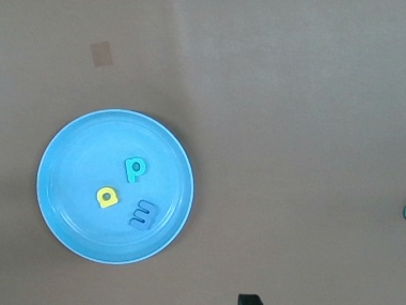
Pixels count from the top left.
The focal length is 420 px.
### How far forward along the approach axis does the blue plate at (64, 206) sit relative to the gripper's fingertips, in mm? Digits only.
374

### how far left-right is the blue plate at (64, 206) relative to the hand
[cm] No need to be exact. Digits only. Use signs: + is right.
-9

